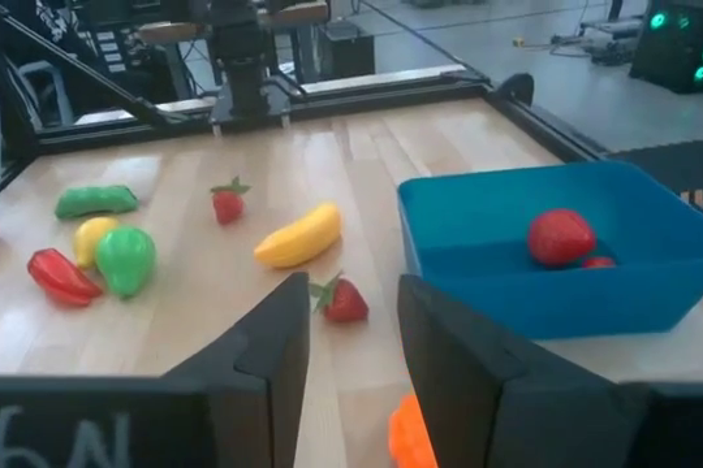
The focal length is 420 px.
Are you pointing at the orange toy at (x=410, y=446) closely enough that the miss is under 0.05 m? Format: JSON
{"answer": false}

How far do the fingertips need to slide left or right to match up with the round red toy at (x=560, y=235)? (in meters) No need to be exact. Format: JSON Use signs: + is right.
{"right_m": 0.18}

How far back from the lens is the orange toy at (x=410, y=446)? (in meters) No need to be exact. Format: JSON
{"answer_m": 0.21}

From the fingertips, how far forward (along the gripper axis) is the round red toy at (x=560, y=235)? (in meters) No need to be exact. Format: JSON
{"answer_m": 0.20}

